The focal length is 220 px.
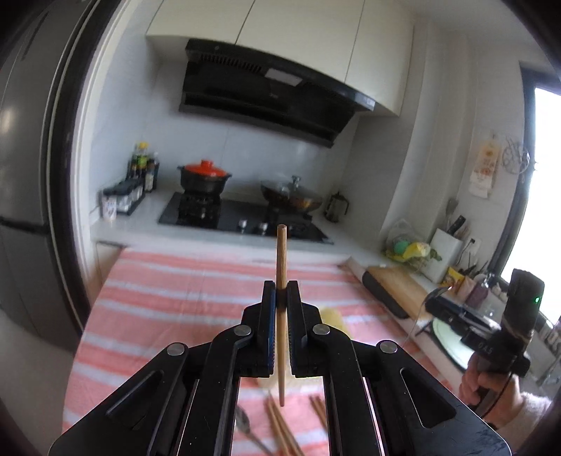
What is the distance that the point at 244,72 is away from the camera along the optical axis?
30.27 inches

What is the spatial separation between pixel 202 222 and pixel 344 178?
953mm

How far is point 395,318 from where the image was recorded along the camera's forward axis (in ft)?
1.976

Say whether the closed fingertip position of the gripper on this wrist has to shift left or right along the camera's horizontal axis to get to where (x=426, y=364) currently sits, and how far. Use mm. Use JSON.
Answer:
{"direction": "right", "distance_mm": 425}

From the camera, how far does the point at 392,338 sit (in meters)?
0.528

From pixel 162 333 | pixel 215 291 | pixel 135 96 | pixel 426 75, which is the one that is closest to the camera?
pixel 162 333

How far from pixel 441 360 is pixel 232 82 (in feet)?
4.276

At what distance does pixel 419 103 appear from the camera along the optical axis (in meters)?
0.767

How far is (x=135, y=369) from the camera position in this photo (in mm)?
268

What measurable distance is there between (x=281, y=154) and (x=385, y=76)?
0.744 metres

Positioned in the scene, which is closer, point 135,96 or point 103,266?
point 103,266

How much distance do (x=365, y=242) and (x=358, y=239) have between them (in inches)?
1.64

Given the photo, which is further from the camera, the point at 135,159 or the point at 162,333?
the point at 135,159

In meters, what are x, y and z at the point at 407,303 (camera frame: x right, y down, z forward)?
(0.423, 0.232, 0.591)

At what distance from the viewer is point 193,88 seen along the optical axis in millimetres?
780

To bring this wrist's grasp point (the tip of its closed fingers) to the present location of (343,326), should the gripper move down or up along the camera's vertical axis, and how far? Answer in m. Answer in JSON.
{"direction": "down", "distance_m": 0.149}

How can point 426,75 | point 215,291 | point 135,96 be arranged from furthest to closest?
point 426,75, point 135,96, point 215,291

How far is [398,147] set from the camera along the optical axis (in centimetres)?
92.1

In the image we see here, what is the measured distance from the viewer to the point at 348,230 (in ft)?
4.093

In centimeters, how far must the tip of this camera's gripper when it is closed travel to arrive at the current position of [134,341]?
38.9

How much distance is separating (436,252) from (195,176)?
115.9cm

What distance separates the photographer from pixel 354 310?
62.7cm

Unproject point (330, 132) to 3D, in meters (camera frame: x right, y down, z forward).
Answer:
(0.289, -0.562, 1.105)

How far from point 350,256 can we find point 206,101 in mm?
985

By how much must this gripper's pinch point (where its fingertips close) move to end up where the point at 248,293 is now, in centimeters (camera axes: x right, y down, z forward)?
(-8.5, 13.7, 45.6)

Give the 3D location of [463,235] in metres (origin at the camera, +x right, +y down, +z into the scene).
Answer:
(0.928, 0.018, 0.794)

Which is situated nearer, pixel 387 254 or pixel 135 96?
pixel 135 96
